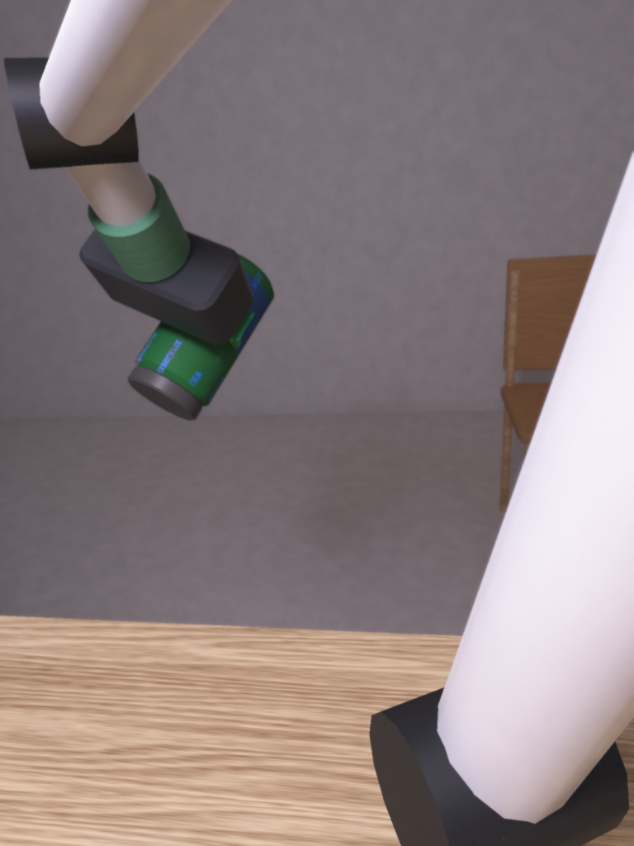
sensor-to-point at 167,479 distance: 254 cm
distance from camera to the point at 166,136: 269 cm
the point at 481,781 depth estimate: 16 cm
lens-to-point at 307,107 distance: 257 cm
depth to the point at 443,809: 17 cm
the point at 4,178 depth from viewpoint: 286 cm
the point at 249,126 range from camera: 263 cm
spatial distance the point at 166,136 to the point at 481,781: 295 cm
